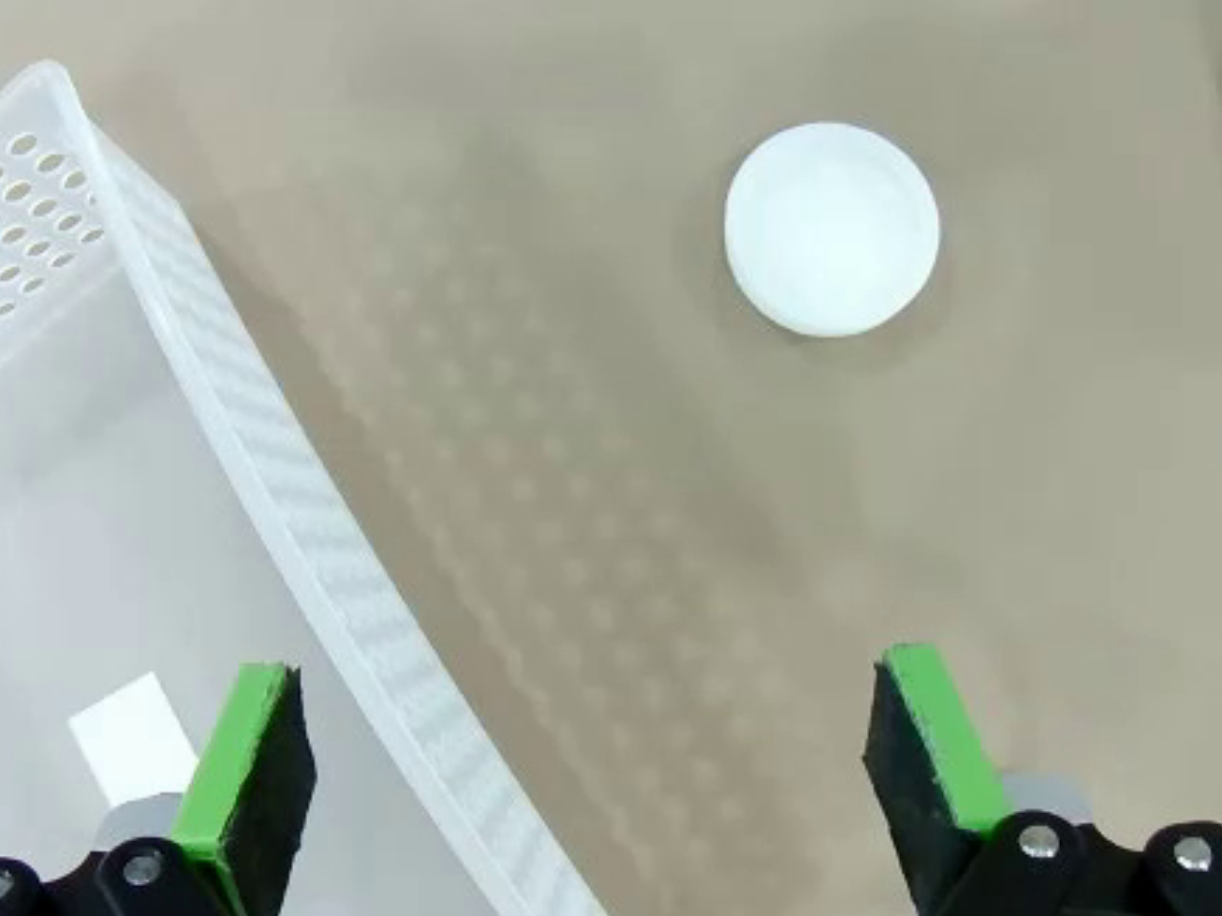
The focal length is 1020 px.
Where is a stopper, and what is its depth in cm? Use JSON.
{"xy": [830, 231], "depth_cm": 24.7}
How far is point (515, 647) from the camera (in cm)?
25.0
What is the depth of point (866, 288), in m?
0.246
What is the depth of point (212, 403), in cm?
19.1
